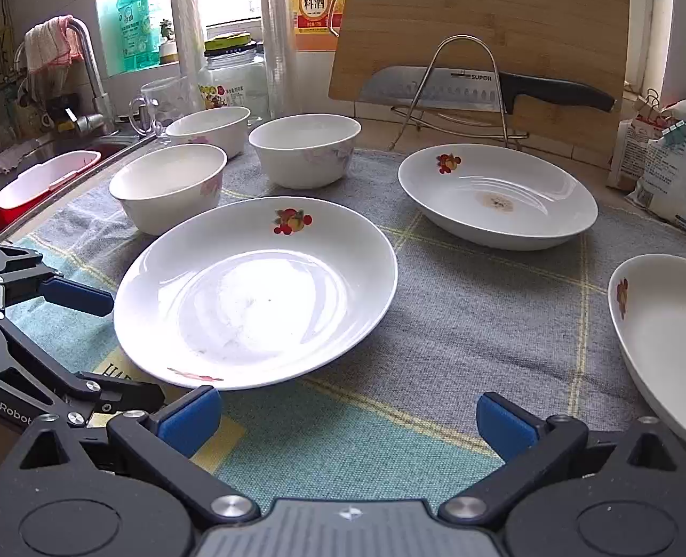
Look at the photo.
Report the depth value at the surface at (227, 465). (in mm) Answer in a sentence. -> Along the camera's viewing axis, the surface at (227, 465) is 171 mm out.
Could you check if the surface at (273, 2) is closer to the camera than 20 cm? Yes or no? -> No.
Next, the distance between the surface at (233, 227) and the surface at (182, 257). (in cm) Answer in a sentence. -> Measured in 3D, the distance from the surface at (233, 227) to the surface at (182, 257) is 4.7 cm.
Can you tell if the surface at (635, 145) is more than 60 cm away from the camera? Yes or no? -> No.
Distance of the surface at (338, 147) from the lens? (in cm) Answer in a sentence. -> Measured from the camera, the surface at (338, 147) is 34.7 cm away.
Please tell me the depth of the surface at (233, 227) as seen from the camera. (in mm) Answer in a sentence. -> The camera is separated from the surface at (233, 227) by 302 mm.
